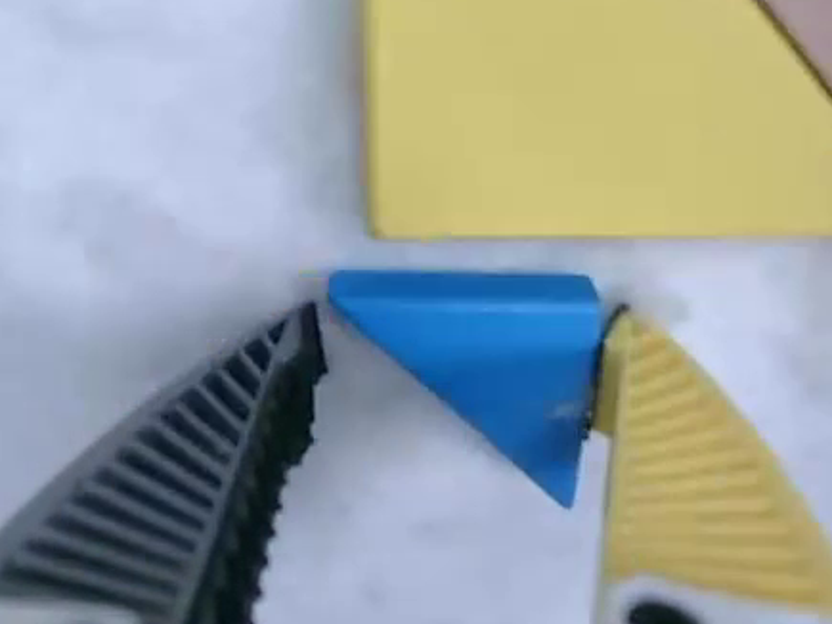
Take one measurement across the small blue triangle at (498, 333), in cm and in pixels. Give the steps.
Physical span ≈ 2.2 cm
Opposite edges: (442, 400), (548, 274)
Apparent span = √((548 - 442)² + (400 - 274)²) = 165 px
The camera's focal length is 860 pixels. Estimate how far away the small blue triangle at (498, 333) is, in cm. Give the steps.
Distance from the camera = focal length × physical span / apparent span = 860 × 2.2 / 165 = 11.5 cm
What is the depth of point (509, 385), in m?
0.112
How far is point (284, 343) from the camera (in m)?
0.109
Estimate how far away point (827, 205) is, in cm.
10.1
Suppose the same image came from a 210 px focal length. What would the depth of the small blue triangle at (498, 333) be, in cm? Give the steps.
Distance from the camera = focal length × physical span / apparent span = 210 × 2.2 / 165 = 2.8 cm
